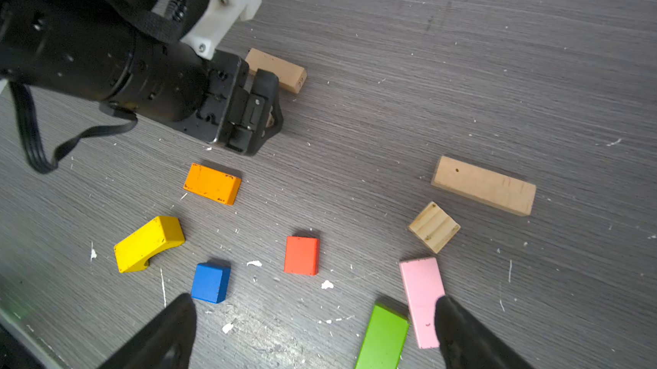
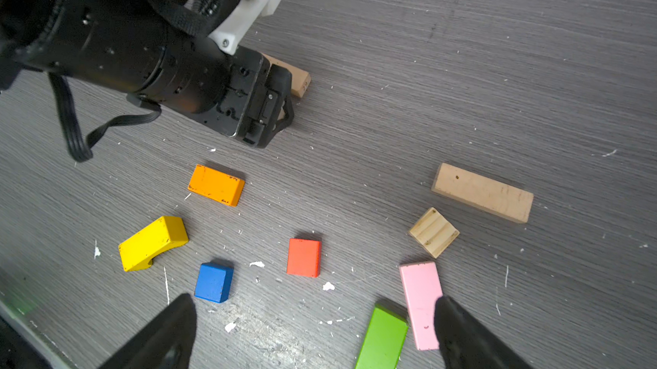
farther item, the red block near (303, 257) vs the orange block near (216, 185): orange block
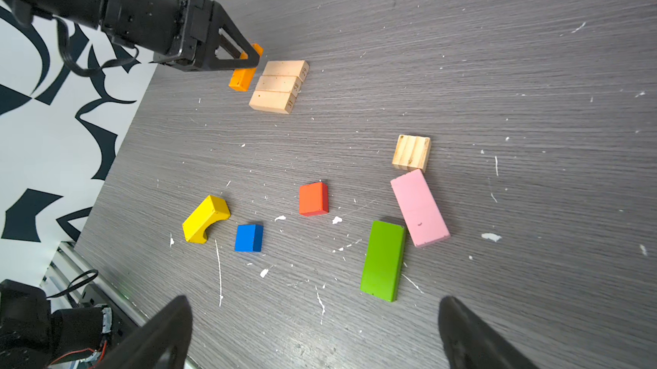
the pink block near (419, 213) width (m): 0.029
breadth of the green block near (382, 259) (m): 0.031
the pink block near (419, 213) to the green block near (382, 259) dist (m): 0.049
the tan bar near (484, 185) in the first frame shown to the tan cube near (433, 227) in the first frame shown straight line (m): 0.054
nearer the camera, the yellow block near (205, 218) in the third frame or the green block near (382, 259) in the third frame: green block
